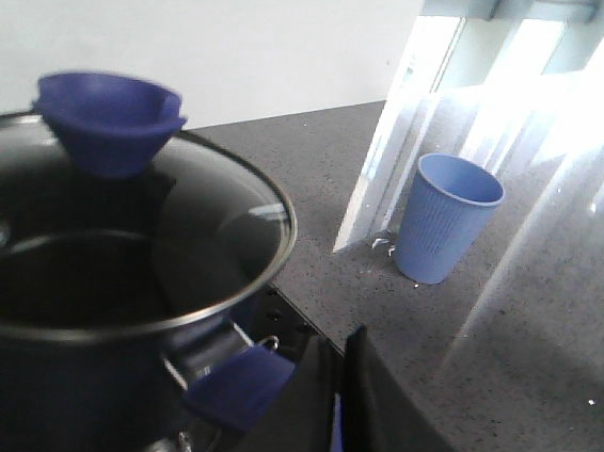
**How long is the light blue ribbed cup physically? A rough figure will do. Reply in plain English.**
Around 12 centimetres, longest side.

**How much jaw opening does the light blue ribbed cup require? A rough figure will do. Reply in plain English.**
About 7 centimetres, judging by the image.

